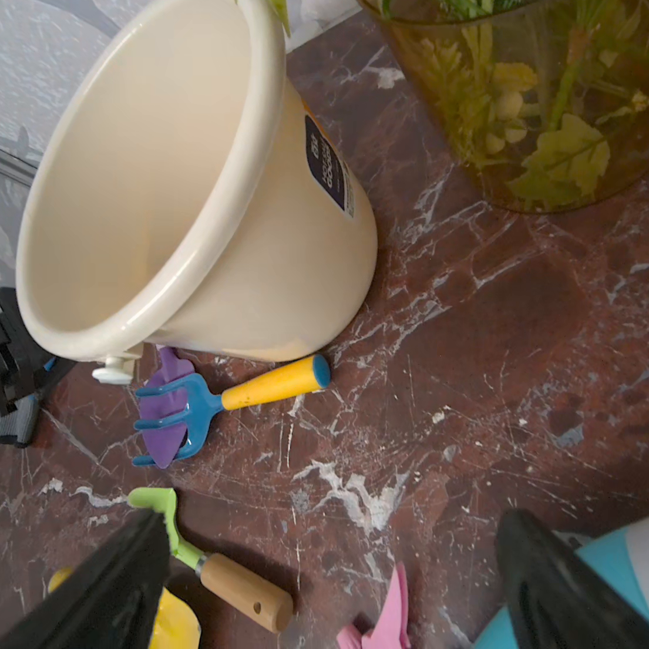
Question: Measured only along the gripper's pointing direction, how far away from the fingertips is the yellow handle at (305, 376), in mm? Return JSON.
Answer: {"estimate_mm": 191}

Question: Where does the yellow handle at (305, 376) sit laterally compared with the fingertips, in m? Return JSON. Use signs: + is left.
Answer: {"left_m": 0.021}

